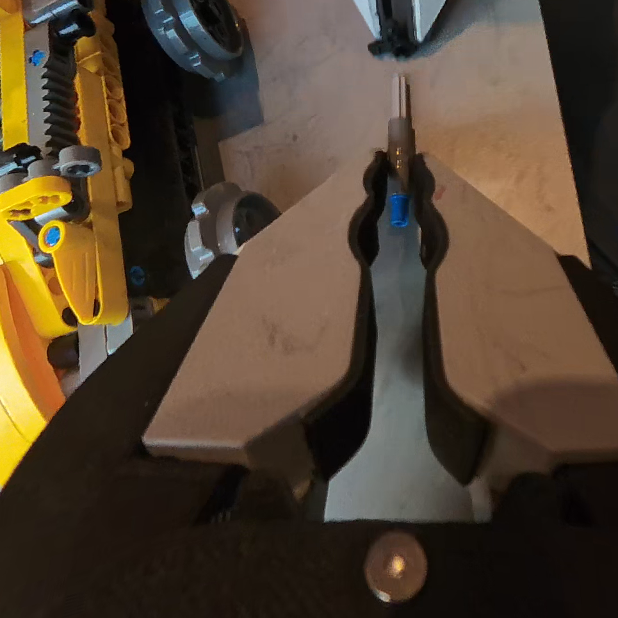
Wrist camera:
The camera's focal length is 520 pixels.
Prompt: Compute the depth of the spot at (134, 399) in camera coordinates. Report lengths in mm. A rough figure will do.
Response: ~79 mm

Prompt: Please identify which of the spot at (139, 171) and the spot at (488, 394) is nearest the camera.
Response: the spot at (488, 394)

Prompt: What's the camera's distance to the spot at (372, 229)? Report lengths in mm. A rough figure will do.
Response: ~107 mm

